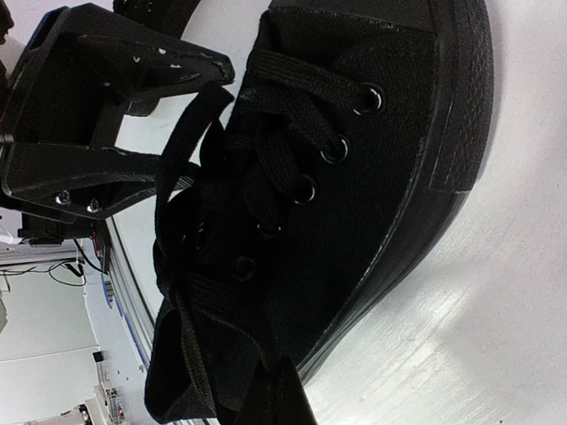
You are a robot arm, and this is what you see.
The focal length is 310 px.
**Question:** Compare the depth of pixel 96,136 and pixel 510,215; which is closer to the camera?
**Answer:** Pixel 510,215.

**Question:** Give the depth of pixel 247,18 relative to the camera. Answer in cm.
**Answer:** 17.0 centimetres.

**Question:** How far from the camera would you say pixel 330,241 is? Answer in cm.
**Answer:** 8.7 centimetres.

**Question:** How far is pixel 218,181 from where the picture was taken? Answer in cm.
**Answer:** 9.6 centimetres.

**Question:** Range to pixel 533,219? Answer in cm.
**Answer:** 7.2 centimetres.

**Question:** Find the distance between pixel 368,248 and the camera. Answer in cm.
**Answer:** 8.1 centimetres.

